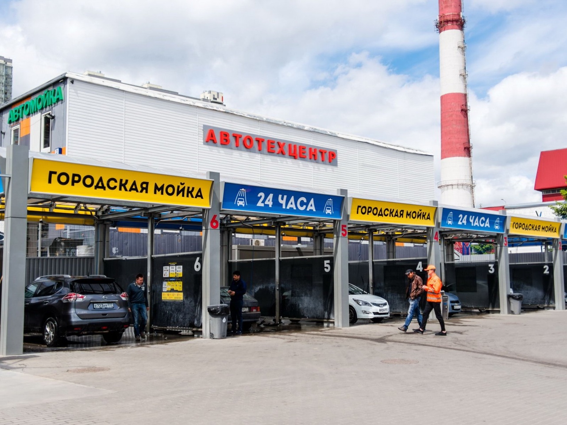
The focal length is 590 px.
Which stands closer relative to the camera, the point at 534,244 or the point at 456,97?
the point at 534,244

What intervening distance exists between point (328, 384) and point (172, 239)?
20.0 meters

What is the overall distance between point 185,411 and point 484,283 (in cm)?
2141

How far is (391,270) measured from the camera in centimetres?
2328

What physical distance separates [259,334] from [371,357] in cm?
536

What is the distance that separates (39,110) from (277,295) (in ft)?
43.7

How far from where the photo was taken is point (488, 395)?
7.72 m

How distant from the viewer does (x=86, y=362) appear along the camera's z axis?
10824 millimetres

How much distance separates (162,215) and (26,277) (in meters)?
5.07

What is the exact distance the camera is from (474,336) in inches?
605

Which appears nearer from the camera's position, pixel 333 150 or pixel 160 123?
pixel 160 123

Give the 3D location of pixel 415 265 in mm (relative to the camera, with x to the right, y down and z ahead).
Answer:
(5083, 2047, 22614)

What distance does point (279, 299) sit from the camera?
795 inches

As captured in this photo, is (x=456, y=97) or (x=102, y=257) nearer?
(x=102, y=257)

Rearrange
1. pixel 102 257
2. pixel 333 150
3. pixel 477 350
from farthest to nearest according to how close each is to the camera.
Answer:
1. pixel 333 150
2. pixel 102 257
3. pixel 477 350

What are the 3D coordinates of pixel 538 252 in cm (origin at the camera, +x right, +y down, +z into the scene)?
(1618, 256, 3716)

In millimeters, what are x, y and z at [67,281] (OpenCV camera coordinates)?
(-4798, 1544, 13127)

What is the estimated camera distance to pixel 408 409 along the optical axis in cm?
688

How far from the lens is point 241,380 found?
8899 mm

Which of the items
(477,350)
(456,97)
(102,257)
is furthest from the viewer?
(456,97)

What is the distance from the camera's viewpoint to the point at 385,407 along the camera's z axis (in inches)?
275

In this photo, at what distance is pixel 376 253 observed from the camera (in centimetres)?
3877

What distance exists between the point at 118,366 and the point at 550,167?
226ft
